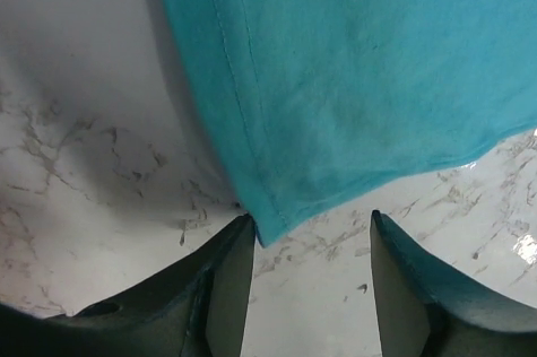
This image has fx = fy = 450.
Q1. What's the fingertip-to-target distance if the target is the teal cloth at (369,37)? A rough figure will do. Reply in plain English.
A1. The gap between the jaw tips and the teal cloth at (369,37) is about 6 centimeters.

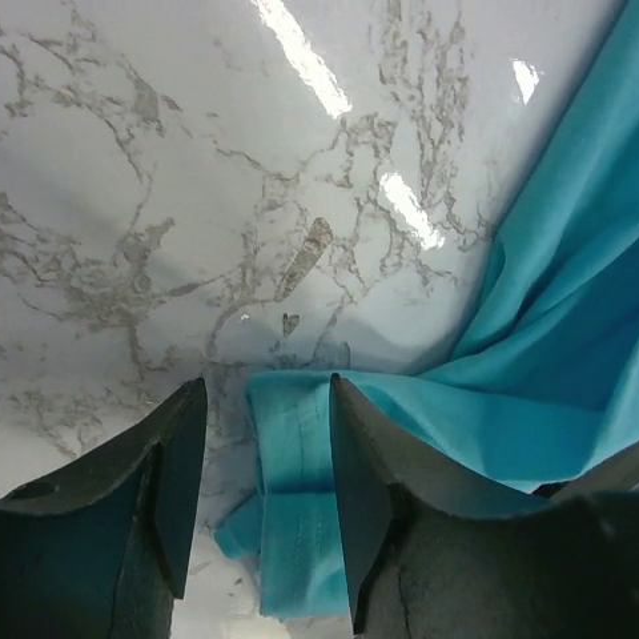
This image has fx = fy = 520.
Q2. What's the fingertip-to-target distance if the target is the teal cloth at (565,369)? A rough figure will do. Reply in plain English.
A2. The gap between the jaw tips and the teal cloth at (565,369) is about 12 centimeters.

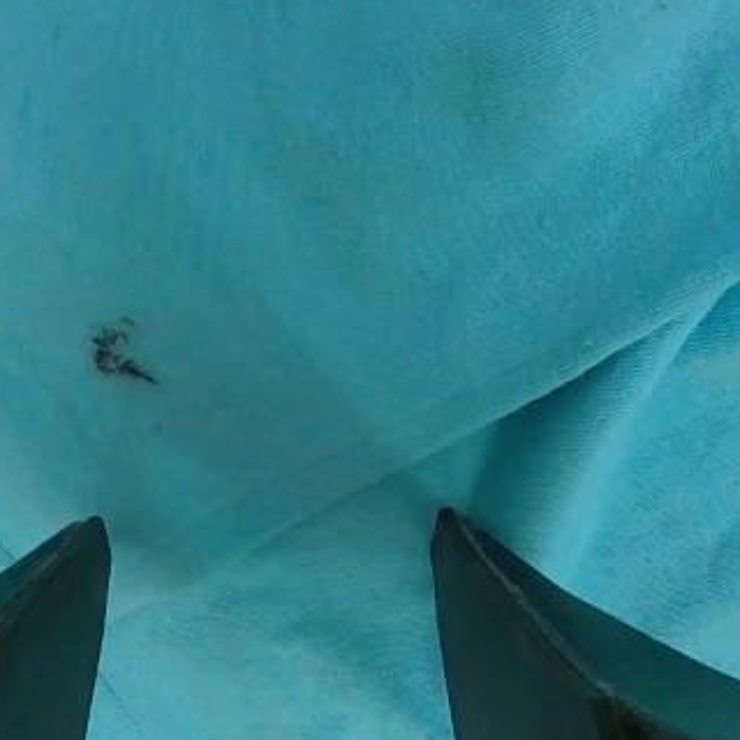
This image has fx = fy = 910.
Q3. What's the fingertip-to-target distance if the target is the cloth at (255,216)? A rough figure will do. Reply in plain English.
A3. The gap between the jaw tips and the cloth at (255,216) is about 5 centimeters.

